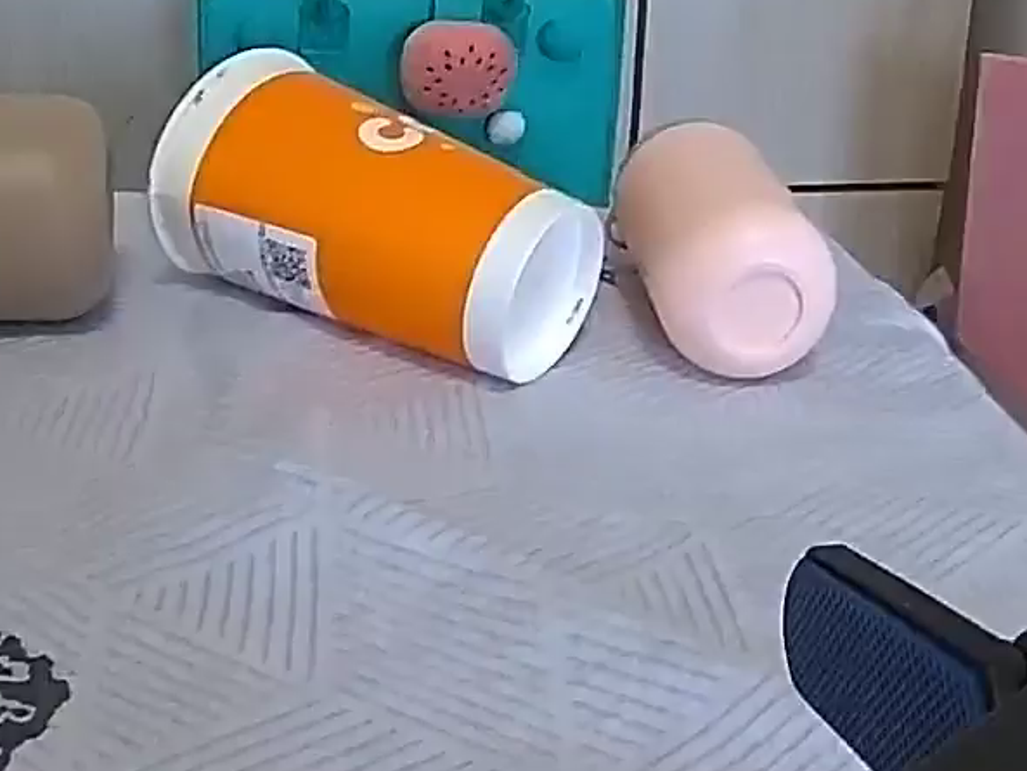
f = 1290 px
How wide is the pink cup from the gripper's point of view? Answer in centimetres. Digits only.
5.6
Estimate the distance between the camera and the pink cup. Answer in centimetres. Digits only.
39.0
